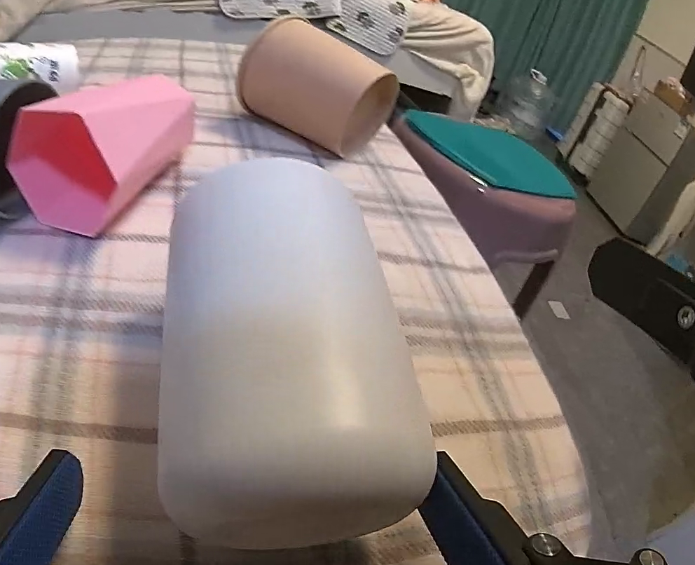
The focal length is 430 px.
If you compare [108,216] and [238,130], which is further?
[238,130]

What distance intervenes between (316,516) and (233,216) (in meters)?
0.075

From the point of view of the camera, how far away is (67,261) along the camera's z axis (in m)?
0.161

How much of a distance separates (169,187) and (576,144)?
2.773 m

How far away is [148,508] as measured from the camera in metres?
0.106

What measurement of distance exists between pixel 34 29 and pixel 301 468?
1542 mm

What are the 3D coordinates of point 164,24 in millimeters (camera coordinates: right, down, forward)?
(-515, -842, 1107)

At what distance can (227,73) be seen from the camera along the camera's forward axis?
1.260ft

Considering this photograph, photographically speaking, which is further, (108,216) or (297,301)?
(108,216)

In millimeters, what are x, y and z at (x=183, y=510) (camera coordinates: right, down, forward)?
(-31, 45, 72)

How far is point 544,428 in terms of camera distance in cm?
18.6

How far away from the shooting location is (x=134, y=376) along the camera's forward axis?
13.5 centimetres

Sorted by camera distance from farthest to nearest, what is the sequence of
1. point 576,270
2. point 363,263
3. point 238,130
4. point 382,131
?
point 576,270
point 382,131
point 238,130
point 363,263

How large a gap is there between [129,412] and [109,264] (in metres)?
0.074

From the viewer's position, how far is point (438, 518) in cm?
9.5

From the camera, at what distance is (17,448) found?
100mm

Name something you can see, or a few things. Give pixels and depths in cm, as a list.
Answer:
- white printed cup (22, 62): 19.9 cm
- pale grey-white cup (284, 347): 8.3 cm
- pink faceted cup (95, 155): 14.6 cm
- beige cup (314, 80): 26.1 cm

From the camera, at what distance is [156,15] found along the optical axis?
107.3 cm
